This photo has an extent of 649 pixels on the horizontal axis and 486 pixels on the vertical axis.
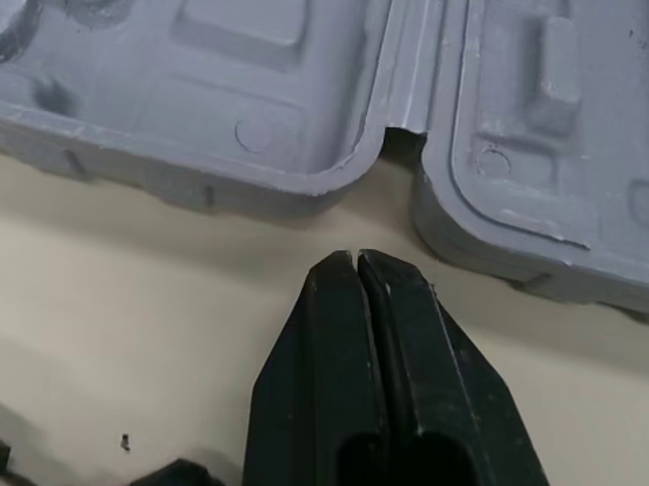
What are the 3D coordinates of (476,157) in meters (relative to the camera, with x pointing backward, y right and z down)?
(-0.107, 0.031, -0.017)

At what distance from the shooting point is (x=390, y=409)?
0.205 feet

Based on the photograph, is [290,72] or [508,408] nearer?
[508,408]

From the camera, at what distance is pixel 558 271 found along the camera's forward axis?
89 mm

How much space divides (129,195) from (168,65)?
0.093 ft

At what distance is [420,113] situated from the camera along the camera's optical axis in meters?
0.093

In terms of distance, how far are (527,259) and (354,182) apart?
0.103ft

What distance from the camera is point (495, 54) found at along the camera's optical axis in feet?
0.386

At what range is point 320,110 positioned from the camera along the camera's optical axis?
109 millimetres

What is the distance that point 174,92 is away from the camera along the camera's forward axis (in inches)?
4.12

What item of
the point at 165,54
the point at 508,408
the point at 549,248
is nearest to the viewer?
the point at 508,408

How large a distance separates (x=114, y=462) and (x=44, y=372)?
19mm

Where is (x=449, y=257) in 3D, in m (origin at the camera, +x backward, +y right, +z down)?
(-0.104, 0.024, 0.003)

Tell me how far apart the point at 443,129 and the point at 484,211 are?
0.017 m

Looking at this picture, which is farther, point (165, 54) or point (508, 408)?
point (165, 54)

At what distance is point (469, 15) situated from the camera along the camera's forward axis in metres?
0.103

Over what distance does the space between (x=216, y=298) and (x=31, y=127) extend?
0.138 feet

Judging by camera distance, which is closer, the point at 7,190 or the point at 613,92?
the point at 7,190

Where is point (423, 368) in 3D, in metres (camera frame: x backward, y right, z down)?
(-0.064, 0.012, 0.015)

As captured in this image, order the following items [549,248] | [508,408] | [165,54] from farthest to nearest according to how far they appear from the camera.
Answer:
[165,54] > [549,248] > [508,408]

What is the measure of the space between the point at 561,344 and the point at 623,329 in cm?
1.4

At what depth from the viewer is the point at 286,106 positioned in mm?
109

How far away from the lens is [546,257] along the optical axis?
0.086 m
